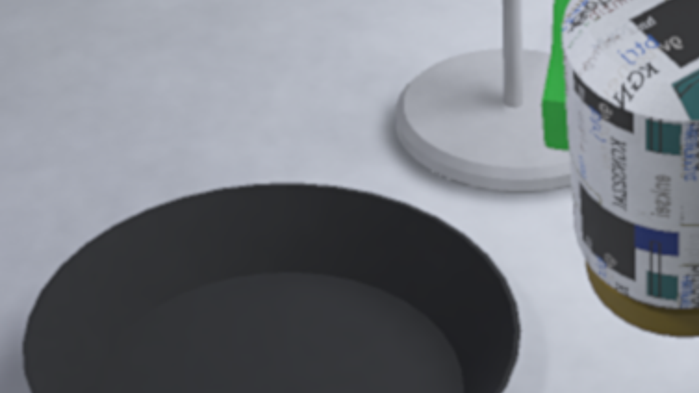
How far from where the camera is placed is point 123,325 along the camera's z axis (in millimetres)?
849

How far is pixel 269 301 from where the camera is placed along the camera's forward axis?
867 millimetres

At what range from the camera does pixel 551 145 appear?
450 millimetres

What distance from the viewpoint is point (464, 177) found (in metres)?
0.950

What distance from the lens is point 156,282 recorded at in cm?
86.6

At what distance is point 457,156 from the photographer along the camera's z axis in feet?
3.124

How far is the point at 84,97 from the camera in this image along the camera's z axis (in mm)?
1046

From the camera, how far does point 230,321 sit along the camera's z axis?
854 mm

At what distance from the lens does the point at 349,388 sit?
80.9cm
